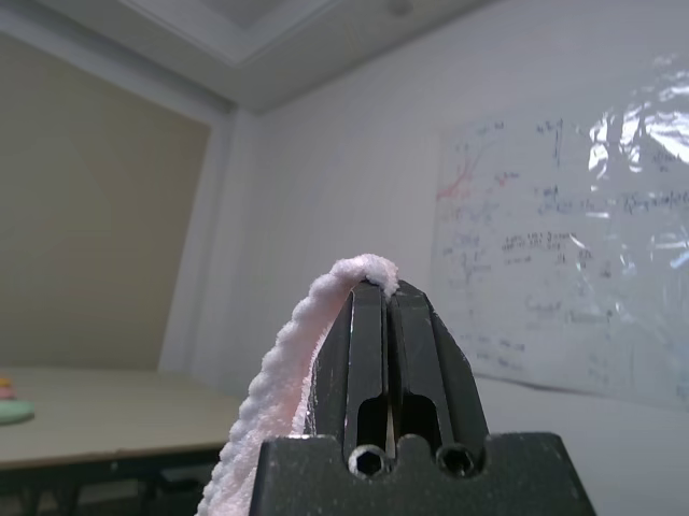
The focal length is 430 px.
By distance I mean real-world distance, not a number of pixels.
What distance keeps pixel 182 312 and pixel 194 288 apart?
0.146 metres

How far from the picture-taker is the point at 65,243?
6.535 ft

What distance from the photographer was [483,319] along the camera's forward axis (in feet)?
4.473

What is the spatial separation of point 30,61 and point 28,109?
224 millimetres

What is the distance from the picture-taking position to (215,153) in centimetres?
254.3

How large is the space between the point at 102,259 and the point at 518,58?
2.041 metres

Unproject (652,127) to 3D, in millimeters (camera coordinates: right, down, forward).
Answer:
(860, -354, 1143)

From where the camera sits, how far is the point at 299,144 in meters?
2.288

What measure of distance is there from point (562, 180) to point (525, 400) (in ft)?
2.202

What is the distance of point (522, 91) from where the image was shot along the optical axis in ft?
4.716

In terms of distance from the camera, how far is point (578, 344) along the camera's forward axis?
115.8cm

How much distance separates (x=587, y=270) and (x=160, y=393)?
1.586 m

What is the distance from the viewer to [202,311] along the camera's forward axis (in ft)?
7.837

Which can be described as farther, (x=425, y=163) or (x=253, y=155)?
(x=253, y=155)

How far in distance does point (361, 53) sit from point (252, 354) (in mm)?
1596

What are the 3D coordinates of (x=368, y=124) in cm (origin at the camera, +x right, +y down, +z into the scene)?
(14.0, -60.9, 193.8)

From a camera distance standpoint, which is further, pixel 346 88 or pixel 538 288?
pixel 346 88

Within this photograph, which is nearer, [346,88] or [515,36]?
[515,36]

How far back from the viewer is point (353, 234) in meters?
1.857

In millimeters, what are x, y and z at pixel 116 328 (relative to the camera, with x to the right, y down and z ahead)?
(-1117, 362, 2122)

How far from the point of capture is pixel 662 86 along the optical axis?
3.757 ft
